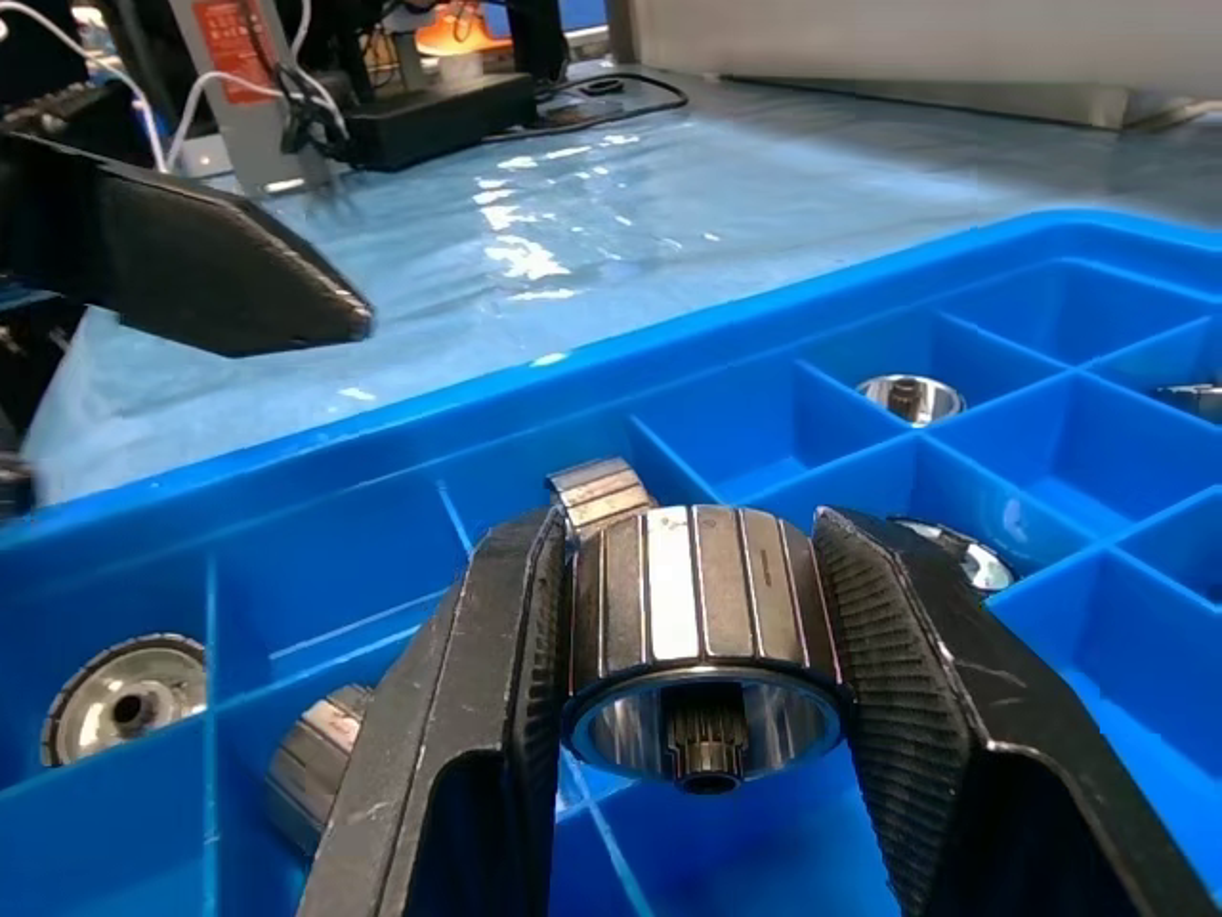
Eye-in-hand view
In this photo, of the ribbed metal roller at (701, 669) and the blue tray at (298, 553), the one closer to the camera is the ribbed metal roller.
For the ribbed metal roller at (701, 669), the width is 0.027 m.
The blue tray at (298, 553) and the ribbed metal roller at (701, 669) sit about 0.128 m from each other.
